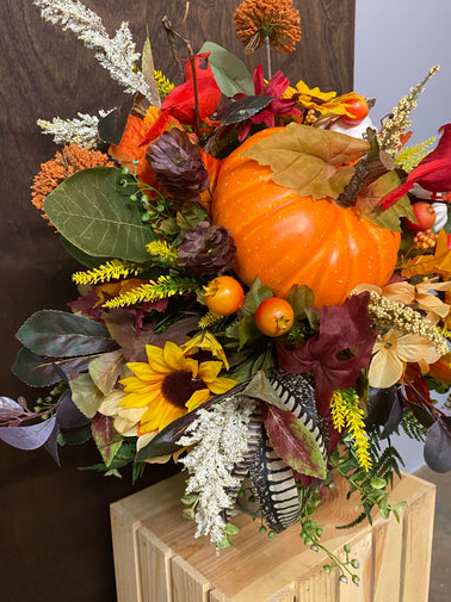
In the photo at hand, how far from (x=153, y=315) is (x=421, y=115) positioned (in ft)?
4.04

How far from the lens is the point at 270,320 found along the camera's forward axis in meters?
0.56

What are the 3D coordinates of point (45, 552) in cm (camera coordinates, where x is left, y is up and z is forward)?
(31, -44, 97)

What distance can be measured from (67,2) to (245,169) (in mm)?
274

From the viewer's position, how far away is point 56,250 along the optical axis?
90 centimetres

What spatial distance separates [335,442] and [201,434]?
7.1 inches

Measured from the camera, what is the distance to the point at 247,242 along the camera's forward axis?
1.98 feet

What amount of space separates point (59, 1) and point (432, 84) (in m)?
1.30

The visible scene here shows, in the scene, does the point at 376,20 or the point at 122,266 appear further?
the point at 376,20

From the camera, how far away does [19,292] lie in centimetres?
87

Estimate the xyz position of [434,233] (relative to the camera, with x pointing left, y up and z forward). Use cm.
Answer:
(-26, 9, 69)

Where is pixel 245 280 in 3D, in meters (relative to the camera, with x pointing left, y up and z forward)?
(-0.02, 0.02, 0.63)

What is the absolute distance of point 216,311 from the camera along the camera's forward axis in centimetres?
58

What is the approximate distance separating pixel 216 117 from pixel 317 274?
0.81 ft

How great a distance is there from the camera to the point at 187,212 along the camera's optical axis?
2.08 ft

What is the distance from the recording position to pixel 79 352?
67 centimetres

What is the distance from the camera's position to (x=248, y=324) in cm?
60

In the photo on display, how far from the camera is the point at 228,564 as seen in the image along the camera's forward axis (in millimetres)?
749

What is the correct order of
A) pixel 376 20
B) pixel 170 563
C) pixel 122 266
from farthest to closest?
pixel 376 20
pixel 170 563
pixel 122 266

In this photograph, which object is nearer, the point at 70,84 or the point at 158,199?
the point at 158,199

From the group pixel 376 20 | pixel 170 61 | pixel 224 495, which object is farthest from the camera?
pixel 376 20

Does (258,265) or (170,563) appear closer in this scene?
(258,265)

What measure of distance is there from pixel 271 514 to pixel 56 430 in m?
0.28
